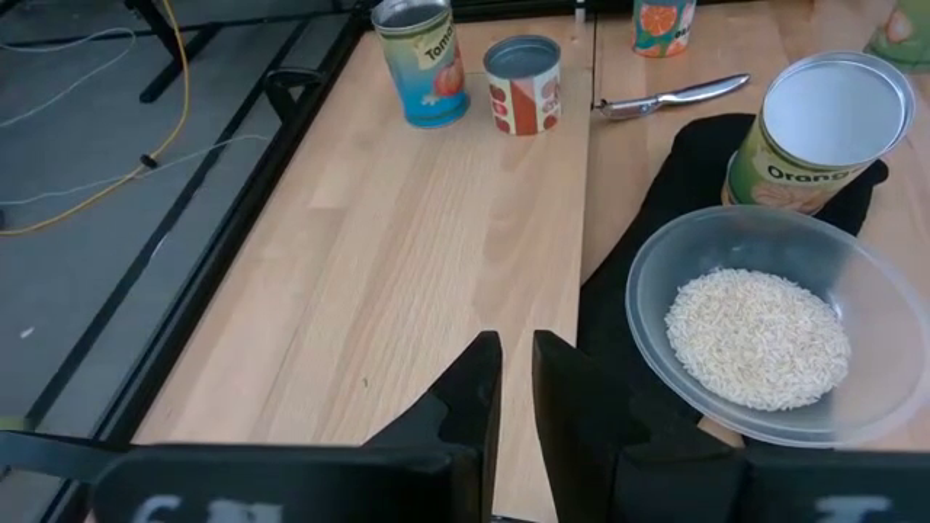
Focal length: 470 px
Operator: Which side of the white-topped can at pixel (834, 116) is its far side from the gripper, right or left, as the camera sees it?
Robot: Right
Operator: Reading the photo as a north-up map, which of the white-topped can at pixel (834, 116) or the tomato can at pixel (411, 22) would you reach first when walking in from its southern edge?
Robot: The white-topped can
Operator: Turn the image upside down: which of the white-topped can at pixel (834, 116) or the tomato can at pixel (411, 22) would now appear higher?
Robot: The white-topped can
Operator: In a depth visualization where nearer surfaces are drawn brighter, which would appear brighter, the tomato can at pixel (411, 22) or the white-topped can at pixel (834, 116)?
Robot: The white-topped can
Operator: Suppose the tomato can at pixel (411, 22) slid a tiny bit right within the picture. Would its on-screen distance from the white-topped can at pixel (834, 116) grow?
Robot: No
